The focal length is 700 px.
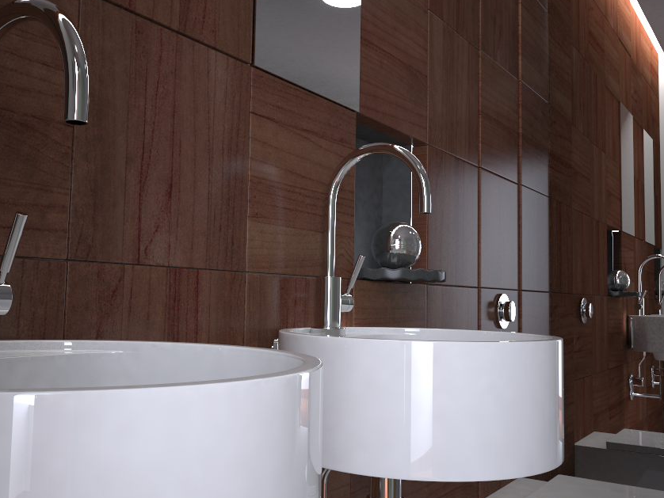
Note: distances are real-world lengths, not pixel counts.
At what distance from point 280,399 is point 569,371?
81.1 inches

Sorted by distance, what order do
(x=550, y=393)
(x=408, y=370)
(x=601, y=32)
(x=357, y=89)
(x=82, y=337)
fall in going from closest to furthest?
(x=82, y=337)
(x=408, y=370)
(x=550, y=393)
(x=357, y=89)
(x=601, y=32)

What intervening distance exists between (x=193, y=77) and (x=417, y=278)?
0.59 metres

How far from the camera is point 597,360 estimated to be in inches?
89.0

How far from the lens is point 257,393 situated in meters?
0.41

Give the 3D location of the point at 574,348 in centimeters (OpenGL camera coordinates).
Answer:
(78, -32, -230)

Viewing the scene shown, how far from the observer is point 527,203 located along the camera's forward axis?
2.17 m

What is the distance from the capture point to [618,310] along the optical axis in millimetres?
2239

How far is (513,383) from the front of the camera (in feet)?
2.88

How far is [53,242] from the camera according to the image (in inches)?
30.4

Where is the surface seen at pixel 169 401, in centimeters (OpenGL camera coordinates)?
(-9, -8, -37)

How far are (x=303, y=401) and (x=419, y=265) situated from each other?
1158 mm

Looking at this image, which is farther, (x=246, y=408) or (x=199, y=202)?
(x=199, y=202)

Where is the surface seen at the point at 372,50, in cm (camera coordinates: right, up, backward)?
(8, 40, -140)

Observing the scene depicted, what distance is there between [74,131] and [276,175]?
0.38 meters

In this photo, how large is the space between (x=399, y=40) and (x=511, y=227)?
78 cm

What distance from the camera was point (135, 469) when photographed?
0.36 meters

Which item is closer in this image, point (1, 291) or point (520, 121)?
point (1, 291)

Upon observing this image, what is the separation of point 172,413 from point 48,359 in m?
0.36

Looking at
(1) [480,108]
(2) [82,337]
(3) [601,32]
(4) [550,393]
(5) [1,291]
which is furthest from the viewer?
(3) [601,32]

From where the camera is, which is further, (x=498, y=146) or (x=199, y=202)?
(x=498, y=146)

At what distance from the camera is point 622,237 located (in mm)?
2247

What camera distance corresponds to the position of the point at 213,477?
386 mm
